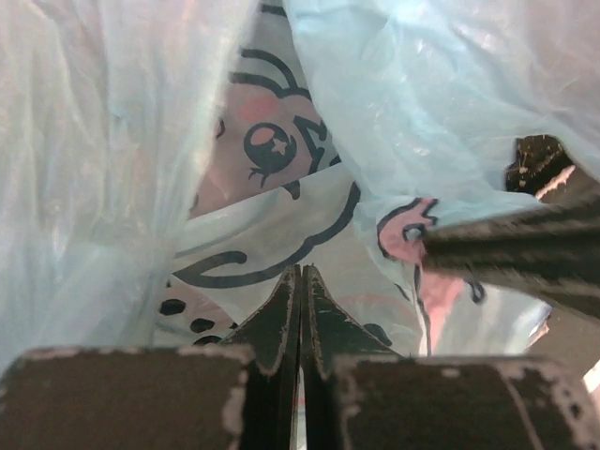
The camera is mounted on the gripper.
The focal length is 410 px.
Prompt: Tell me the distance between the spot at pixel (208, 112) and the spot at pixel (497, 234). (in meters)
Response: Roughly 0.126 meters in a straight line.

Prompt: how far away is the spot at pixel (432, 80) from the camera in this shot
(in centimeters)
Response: The depth is 14.7 centimeters.

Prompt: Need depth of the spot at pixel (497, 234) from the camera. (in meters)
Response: Maybe 0.095 meters.

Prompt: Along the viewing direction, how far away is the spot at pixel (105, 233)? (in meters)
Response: Looks like 0.165 meters.

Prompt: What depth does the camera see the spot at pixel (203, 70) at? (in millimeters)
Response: Depth: 171 millimeters.

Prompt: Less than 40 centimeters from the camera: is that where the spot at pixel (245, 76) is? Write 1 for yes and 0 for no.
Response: 1

